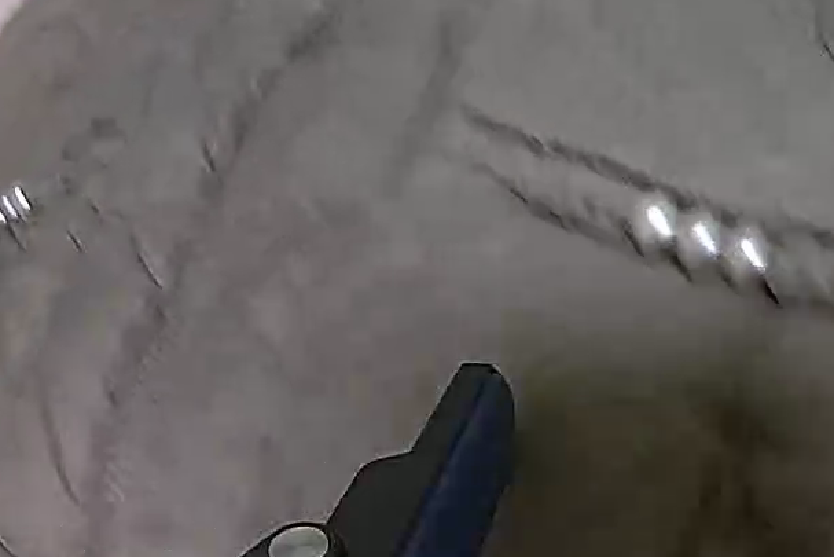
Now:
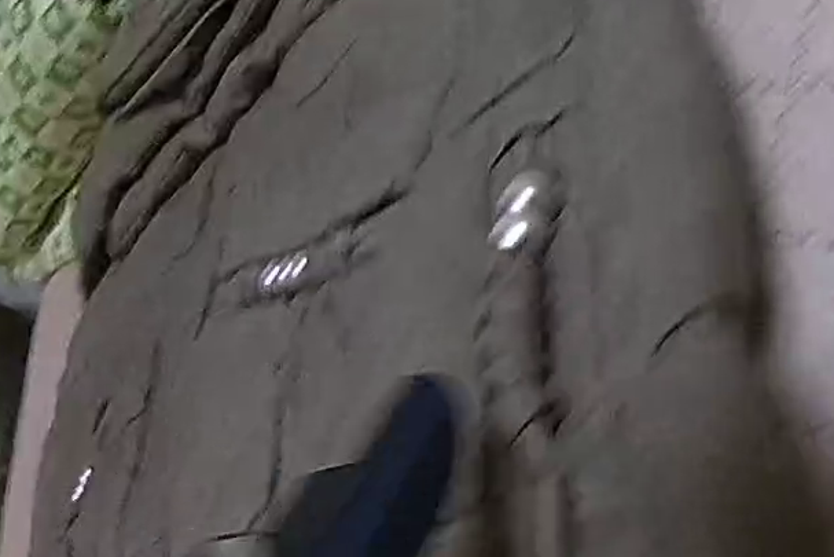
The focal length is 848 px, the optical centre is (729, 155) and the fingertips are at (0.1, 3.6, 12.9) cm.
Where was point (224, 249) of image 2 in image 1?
[460, 62]
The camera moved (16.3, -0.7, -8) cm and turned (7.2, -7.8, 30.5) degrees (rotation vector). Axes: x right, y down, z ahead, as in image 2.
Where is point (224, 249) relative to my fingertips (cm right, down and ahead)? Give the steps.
Match in image 1: (460, 62)
Lens distortion: too large to triangulate
Depth by eye ≈ 29.0 cm
Right of the camera ≈ -19.9 cm
Down from the camera ≈ 3.7 cm
From the fingertips = (right, down, depth) − fingertips = (-19.9, 3.7, 29.0) − (0.1, 3.6, 12.9) = (-20.0, 0.1, 16.1) cm
Between the fingers? no
